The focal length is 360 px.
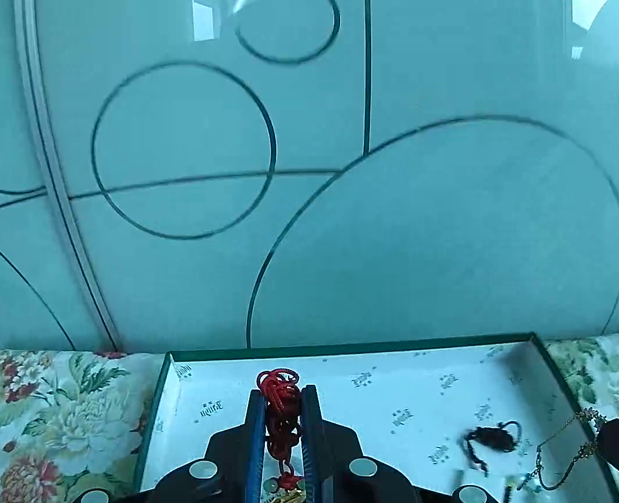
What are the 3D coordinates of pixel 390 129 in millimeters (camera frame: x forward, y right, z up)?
(255, 61, 94)

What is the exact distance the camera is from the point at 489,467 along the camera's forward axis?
0.201m

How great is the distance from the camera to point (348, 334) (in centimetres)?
34.9

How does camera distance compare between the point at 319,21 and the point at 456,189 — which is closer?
the point at 319,21

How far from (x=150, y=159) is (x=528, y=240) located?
347 millimetres

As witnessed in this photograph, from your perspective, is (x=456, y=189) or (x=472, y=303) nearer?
(x=456, y=189)

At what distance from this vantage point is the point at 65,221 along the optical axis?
0.268m

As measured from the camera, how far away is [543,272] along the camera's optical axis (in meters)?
0.324

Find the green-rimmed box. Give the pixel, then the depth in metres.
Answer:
[349, 352], 0.270 metres

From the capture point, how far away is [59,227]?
270 millimetres

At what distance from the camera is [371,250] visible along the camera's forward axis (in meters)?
0.306

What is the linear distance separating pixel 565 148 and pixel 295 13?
0.255 m

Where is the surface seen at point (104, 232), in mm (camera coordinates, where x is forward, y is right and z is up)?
(280, -181, 23)

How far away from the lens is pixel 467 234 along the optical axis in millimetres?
300

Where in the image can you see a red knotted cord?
(279,387)

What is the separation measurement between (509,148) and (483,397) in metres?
0.212

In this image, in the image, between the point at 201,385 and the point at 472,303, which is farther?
the point at 472,303

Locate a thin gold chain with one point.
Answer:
(563, 445)

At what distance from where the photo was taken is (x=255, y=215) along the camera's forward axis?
0.285m

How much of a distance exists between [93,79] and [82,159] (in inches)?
2.71
